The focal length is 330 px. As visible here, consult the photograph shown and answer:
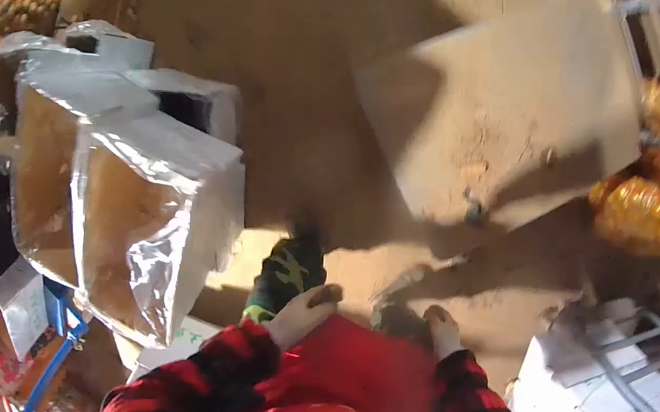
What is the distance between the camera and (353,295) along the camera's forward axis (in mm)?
1142

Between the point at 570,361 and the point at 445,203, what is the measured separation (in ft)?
2.373

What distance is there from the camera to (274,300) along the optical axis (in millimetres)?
657

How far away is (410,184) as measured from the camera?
2.672ft

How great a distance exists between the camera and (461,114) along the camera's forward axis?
29.08 inches

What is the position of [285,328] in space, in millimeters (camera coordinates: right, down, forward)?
(-72, 181, 460)

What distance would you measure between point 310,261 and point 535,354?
34.97 inches

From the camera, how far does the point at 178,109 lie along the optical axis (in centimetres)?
67.0

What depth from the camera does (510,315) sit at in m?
1.146

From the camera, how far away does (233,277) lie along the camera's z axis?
1.283 m

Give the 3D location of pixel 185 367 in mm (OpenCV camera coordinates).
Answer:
(-203, 210, 365)

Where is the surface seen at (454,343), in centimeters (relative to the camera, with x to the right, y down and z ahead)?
(23.0, 27.5, 56.3)

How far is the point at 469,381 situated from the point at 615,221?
838mm

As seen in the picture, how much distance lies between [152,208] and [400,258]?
826 millimetres

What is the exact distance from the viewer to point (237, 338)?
0.418 meters

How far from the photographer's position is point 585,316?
936mm
